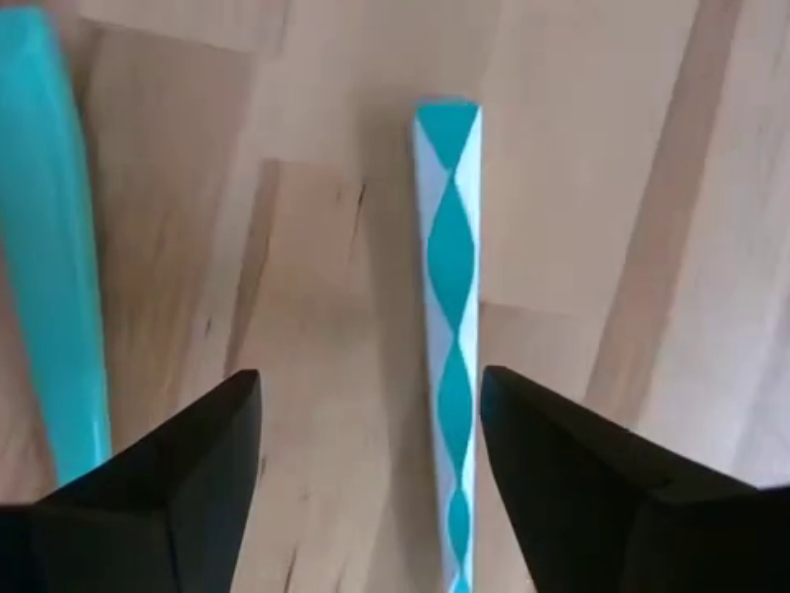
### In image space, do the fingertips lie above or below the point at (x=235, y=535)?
Above

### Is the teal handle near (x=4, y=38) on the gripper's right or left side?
Left

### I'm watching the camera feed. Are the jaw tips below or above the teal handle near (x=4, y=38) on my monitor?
Below

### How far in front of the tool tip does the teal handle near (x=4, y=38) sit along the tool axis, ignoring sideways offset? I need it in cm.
1.8 cm

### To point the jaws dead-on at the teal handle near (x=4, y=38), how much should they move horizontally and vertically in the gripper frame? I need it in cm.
7.1 cm left; 6.7 cm up

